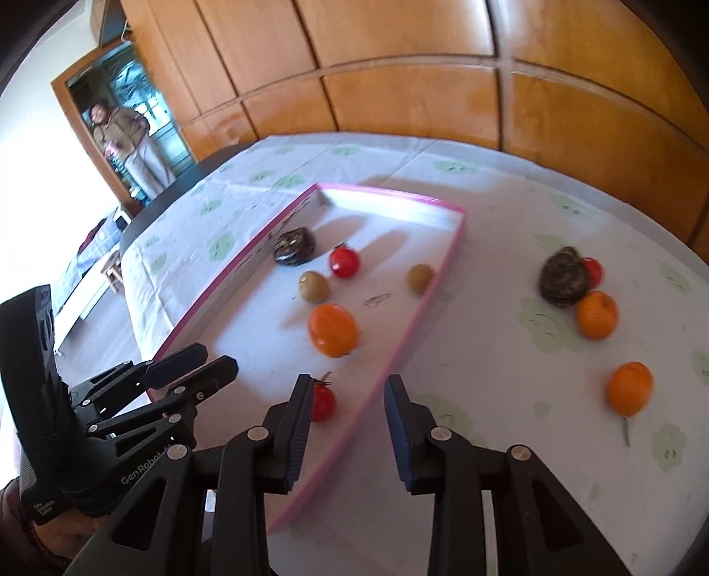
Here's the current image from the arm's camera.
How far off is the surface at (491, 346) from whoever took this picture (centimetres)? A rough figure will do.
Its depth is about 18 cm.

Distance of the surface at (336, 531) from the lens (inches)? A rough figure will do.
Depth: 5 in.

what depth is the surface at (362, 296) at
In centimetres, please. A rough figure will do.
About 23 cm.

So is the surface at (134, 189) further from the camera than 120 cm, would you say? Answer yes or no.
yes

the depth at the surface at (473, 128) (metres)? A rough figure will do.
Around 0.35 m.

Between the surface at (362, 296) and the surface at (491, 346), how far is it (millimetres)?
Around 113 mm, point to point.

